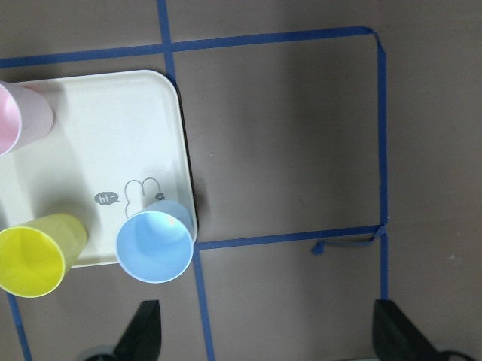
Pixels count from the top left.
The separation between the fingertips and the light blue cup at (154, 240) measures 28.3 cm.
